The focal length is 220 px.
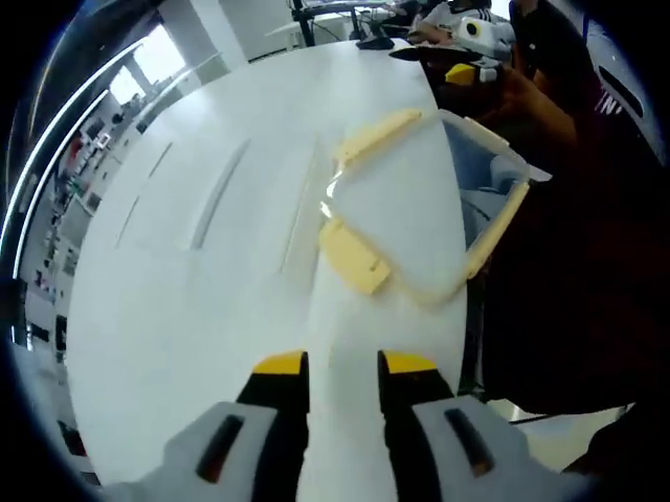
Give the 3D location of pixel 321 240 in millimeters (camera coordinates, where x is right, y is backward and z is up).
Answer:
(-13, -165, 7)

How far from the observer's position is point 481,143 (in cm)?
18.8

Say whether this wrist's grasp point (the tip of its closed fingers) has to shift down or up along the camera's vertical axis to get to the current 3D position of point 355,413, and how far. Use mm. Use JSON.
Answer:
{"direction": "down", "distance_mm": 58}

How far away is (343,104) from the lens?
26.0cm

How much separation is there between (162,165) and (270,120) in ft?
0.96

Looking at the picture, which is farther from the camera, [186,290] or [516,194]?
[186,290]

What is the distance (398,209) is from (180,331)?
238mm

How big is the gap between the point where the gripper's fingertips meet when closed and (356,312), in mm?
28

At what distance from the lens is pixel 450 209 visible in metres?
0.16

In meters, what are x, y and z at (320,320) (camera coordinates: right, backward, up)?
(-0.013, -0.150, -0.050)

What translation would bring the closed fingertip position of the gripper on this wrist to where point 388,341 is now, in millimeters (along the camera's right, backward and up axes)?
(35, -10, -10)

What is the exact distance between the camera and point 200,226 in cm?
21.9

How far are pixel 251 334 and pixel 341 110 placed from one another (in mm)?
282

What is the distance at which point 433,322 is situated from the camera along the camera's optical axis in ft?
0.43

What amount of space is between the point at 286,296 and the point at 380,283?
0.07m

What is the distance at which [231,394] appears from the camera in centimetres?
13.5

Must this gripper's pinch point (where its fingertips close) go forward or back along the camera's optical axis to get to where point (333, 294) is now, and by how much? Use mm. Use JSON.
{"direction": "forward", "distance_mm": 32}

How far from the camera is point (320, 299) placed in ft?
0.51

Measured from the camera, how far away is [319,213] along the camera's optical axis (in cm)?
18.8

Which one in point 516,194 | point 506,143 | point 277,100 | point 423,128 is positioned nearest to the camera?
point 516,194

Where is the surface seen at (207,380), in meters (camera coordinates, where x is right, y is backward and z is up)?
(-0.116, -0.143, -0.115)

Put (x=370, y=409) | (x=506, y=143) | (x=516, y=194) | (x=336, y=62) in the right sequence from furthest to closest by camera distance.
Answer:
(x=336, y=62), (x=506, y=143), (x=516, y=194), (x=370, y=409)

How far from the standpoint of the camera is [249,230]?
7.79 inches

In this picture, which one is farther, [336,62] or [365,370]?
[336,62]

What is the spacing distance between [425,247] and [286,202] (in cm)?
13.1

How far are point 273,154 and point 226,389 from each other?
253 millimetres

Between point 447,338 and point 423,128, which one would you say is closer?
point 447,338
